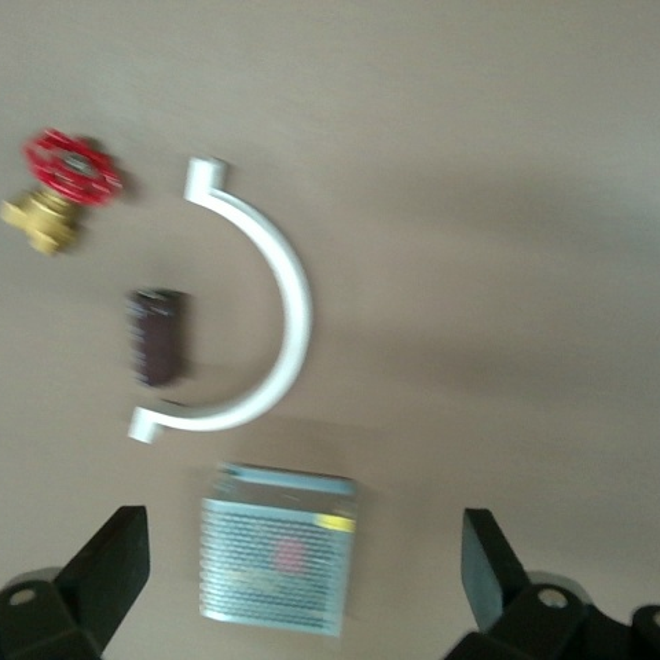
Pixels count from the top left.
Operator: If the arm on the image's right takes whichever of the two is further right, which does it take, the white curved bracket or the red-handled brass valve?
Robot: the white curved bracket
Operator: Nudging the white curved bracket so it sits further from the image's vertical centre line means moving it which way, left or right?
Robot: left
